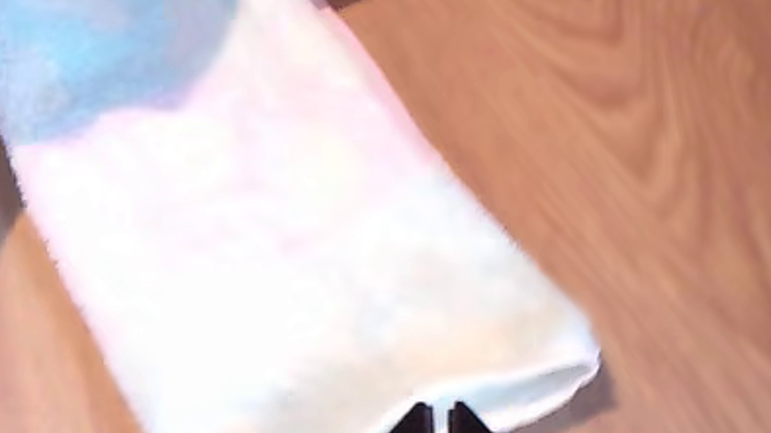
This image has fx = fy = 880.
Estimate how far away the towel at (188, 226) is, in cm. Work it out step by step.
Actual span ≈ 12.0 cm
Endpoints: (69, 290), (403, 113)
Span in the image = √((403 − 69)² + (290 − 113)²) = 378 px
Distance from the camera = focal length × actual span ÷ span in the image = 880 × 12.0 ÷ 378 = 27.9 cm
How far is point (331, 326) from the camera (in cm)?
26.7
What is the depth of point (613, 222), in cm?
29.1
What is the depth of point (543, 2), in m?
0.34
